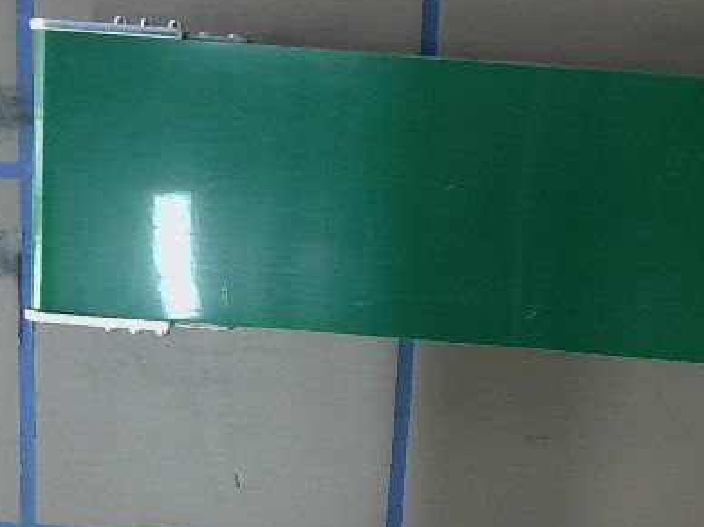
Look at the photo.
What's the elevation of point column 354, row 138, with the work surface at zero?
0.072 m

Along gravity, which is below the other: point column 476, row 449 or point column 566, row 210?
Point column 476, row 449

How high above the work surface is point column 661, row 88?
0.072 m

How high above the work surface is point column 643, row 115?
0.072 m

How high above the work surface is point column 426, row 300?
0.074 m

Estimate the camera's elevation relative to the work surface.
0.513 m

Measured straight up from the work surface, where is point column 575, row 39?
0.000 m

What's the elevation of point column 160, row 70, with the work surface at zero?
0.072 m

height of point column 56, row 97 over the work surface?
0.071 m

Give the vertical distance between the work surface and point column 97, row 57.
0.071 m

